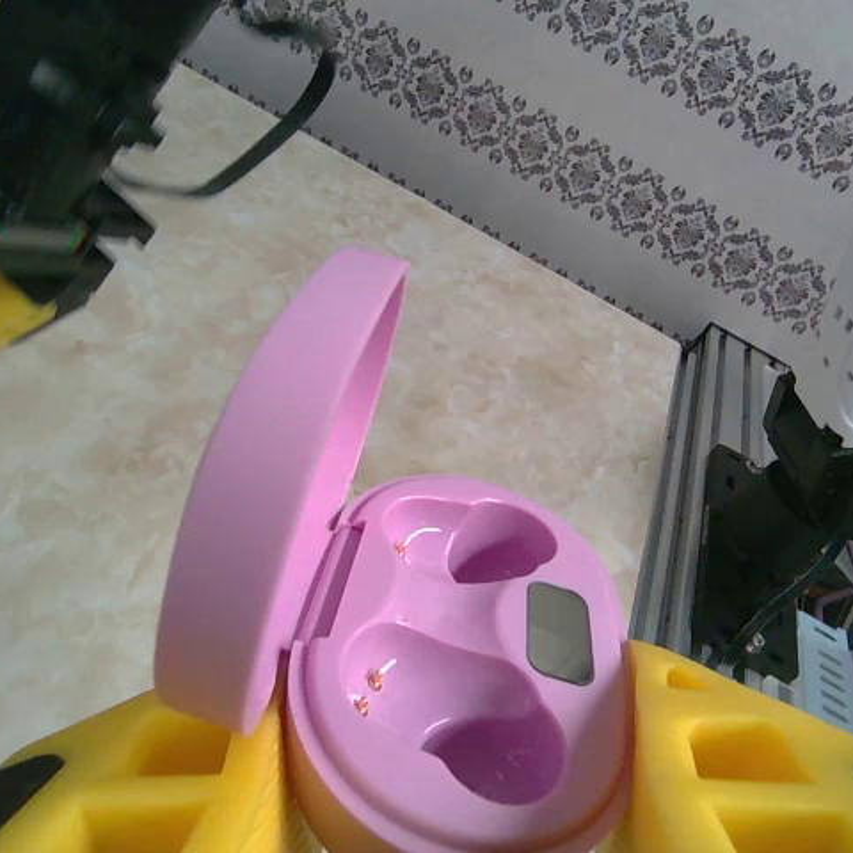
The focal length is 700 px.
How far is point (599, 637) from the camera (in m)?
0.087
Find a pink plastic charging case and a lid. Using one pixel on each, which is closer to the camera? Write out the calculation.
Pink plastic charging case: pixel (445, 622), depth ≈ 8.4 cm
Lid: pixel (267, 496), depth ≈ 6.0 cm
Depths: 6.0 < 8.4
Answer: lid
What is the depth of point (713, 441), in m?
0.587
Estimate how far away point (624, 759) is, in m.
0.074
